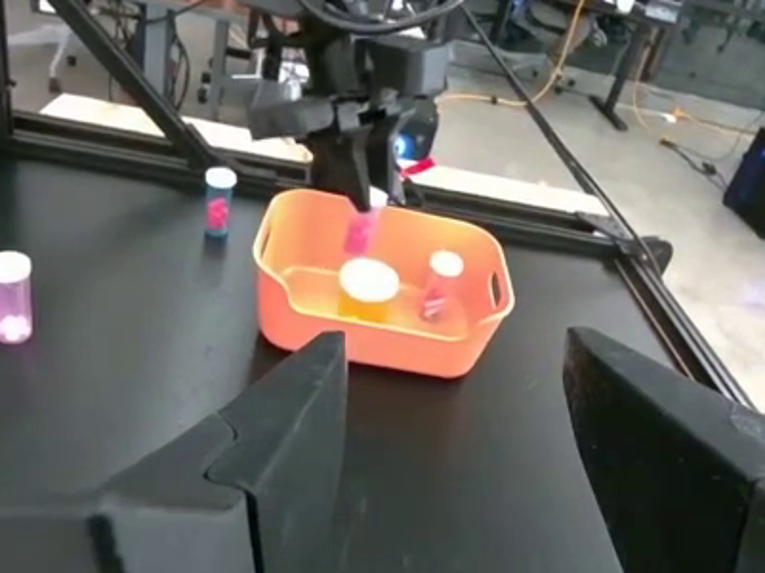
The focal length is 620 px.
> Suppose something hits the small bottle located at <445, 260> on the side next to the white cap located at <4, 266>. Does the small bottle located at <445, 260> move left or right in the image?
right
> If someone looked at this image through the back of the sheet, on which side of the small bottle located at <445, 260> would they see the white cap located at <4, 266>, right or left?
right
